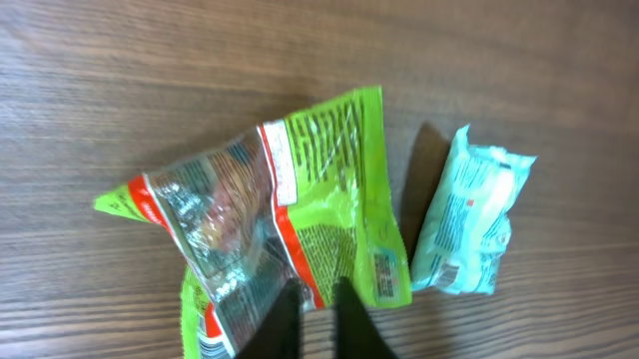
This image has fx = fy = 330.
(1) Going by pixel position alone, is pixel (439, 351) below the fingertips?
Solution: Yes
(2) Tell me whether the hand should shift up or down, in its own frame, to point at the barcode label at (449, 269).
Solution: Down
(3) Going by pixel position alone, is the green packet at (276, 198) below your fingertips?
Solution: No
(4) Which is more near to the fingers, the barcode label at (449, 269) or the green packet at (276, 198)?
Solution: The green packet
